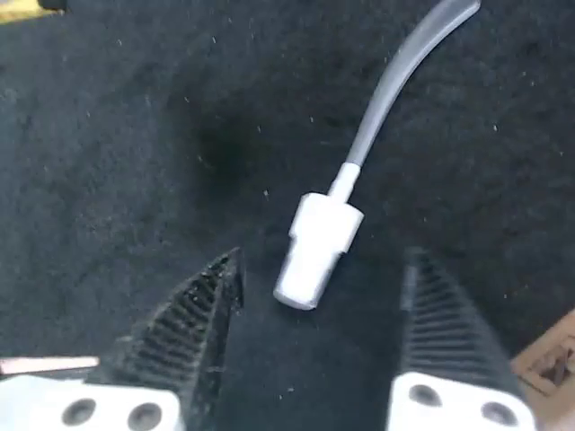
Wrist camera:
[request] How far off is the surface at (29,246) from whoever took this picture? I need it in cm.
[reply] It's roughly 19.4 cm from the lens.
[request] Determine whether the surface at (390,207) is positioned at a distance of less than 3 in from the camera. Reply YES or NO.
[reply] NO.
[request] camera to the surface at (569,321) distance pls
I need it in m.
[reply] About 0.151 m.
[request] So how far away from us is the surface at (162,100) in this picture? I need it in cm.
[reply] 19.2 cm from the camera.
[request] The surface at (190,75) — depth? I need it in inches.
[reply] 7.5 in.
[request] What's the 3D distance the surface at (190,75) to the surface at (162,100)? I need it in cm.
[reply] Somewhere around 1.8 cm.
